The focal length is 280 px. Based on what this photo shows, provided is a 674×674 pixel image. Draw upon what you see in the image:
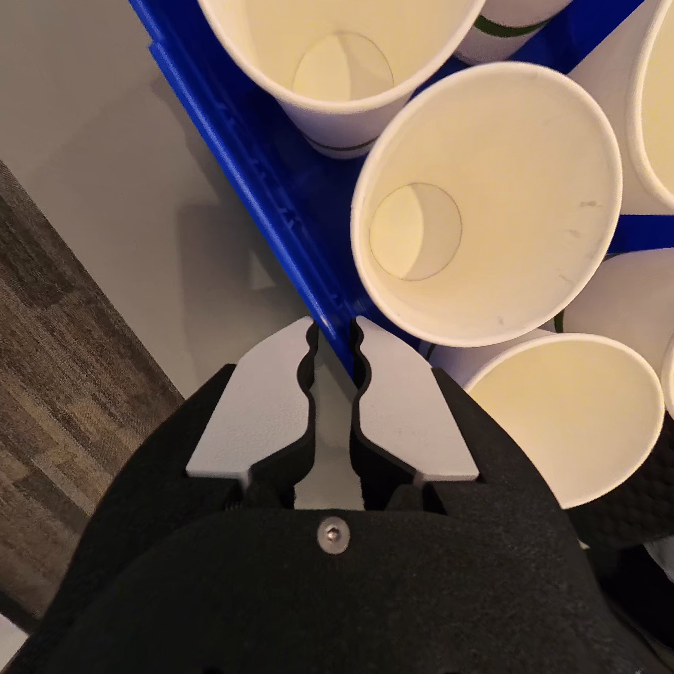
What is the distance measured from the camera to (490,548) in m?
0.048

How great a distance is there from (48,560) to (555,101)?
233.6 centimetres

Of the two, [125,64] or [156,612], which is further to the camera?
[125,64]

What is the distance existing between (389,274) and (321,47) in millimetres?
130

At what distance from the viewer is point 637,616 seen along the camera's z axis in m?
0.454

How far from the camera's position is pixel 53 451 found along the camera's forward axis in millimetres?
1199

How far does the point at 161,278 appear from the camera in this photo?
0.713 ft

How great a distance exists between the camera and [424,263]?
0.631 ft

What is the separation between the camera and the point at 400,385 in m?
0.088

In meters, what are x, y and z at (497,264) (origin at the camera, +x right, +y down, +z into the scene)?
(0.080, -0.036, 0.141)

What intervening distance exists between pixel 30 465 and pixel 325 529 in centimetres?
185.0

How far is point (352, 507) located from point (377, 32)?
0.352 m

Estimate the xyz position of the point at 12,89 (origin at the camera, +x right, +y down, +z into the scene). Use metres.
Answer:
(-0.209, -0.159, 0.182)

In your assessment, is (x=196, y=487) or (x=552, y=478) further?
(x=552, y=478)

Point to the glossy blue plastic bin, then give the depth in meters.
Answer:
[255, 189], 0.114 meters

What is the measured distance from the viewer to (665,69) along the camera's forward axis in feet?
0.317

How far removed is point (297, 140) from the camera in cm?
17.8
